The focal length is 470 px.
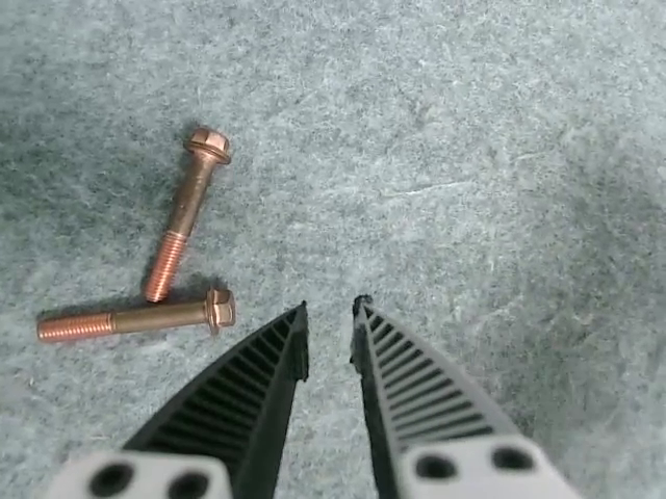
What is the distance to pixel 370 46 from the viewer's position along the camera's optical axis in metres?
0.234

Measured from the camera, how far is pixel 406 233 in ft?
0.731

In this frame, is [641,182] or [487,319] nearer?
[487,319]

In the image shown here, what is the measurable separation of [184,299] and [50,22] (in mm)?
136

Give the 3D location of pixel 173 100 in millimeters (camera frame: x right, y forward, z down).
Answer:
(-72, 211, -66)

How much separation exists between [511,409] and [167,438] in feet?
0.596

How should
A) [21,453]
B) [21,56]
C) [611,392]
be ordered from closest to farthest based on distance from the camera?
[21,453] → [21,56] → [611,392]

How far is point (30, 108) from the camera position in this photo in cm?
19.9

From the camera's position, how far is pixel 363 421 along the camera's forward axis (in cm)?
20.7

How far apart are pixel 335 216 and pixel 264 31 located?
9.5 cm

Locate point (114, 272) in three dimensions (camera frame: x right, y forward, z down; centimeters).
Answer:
(-9.0, 19.5, 1.0)

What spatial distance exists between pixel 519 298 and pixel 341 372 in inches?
3.69

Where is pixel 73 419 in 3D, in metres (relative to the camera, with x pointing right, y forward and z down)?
(-0.102, 0.185, 0.067)

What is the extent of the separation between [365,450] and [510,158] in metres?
0.157

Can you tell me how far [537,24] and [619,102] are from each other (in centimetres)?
6.2

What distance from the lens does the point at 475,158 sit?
0.235 m

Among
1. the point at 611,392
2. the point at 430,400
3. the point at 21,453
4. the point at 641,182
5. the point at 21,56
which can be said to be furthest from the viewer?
the point at 641,182

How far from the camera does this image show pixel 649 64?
265 mm

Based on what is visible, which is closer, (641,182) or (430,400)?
(430,400)

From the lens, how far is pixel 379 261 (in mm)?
218

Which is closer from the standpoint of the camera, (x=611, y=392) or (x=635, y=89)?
(x=611, y=392)

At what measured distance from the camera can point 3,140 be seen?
0.195m

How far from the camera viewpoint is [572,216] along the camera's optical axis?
9.46 inches
